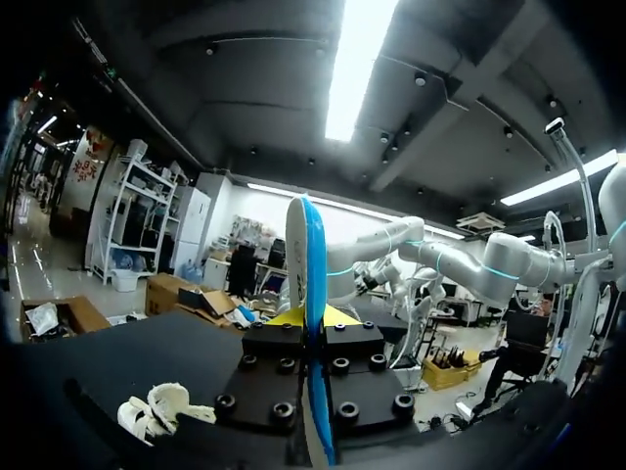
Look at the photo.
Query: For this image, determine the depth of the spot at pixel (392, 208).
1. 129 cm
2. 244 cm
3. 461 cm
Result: 3
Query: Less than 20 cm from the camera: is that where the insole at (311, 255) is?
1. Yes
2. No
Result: 1
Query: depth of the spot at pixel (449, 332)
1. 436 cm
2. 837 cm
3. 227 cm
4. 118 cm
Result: 3
